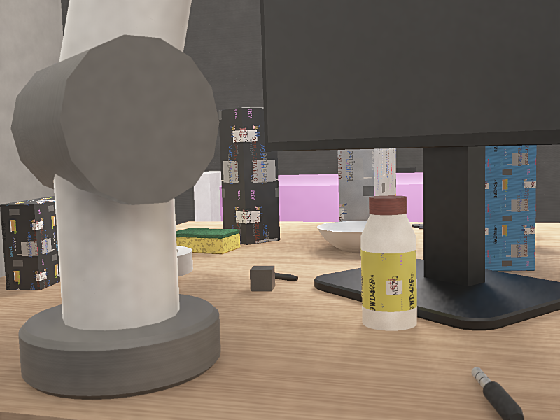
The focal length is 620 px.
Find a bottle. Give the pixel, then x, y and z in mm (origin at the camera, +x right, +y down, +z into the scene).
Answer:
(388, 266), at (84, 44, 478)

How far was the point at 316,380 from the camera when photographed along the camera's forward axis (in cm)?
38.5

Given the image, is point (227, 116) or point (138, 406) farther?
point (227, 116)

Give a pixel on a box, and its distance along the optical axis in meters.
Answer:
[248,176], 0.930 meters

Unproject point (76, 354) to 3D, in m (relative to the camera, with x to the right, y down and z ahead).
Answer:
(-0.118, 0.084, 0.359)

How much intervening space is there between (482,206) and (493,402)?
0.947 ft

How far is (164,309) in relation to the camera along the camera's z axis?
0.404m

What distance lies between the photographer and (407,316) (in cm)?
48.5

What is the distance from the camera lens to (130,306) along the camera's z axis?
386 millimetres

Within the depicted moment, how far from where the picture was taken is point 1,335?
0.502m

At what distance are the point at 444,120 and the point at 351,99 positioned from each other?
134 millimetres

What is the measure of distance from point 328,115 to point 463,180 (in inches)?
7.77

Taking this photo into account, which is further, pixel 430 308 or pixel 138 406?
pixel 430 308

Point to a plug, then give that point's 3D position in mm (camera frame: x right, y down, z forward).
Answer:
(498, 397), at (116, 99, 327)

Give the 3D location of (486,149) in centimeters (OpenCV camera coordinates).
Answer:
(22.7, -6.7, 67.9)

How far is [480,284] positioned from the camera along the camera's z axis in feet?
1.926

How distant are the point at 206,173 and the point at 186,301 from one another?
2.278 m

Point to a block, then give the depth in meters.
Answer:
(262, 278), 0.627 meters

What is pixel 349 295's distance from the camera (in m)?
0.584

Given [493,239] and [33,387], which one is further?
[493,239]

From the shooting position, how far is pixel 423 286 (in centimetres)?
58.5
